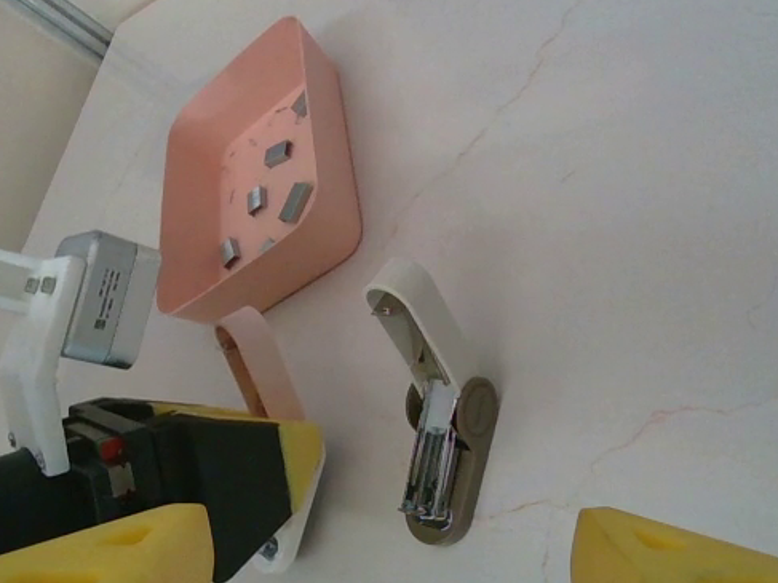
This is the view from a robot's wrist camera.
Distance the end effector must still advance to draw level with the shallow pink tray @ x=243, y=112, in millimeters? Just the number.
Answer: 400
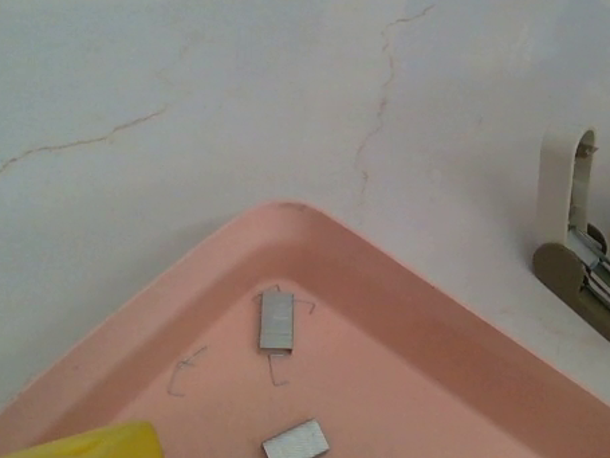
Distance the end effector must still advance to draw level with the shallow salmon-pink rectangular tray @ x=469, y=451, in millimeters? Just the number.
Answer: 77
